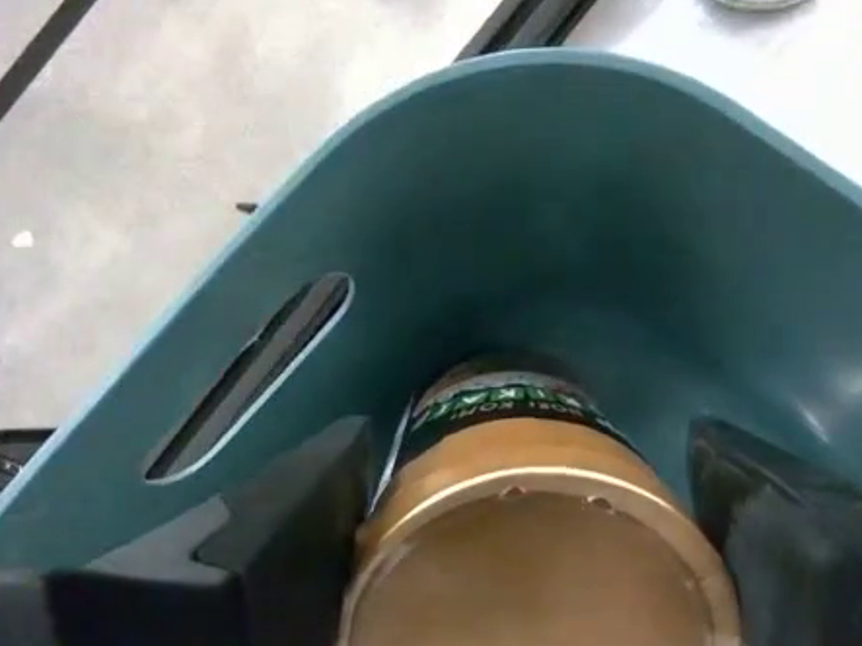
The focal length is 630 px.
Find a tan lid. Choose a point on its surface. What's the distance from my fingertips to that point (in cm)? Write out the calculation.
Where the fingertips would meet: at (535, 449), depth ~ 11.0 cm
Tan lid: at (530, 547), depth ~ 8.7 cm
Ahead = object depth - fingertip depth = 8.7 - 11.0 = -2.3 cm
Right of the fingertips ~ -0.3 cm
Down from the fingertips ~ 1.0 cm
Total distance = sqrt(ahead**2 + right**2 + down**2) = sqrt((-2.3)**2 + (-0.3)**2 + 1.0**2) = 2.5 cm
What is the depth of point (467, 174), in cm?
12.5
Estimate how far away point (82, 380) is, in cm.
120.4
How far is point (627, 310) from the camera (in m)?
0.183
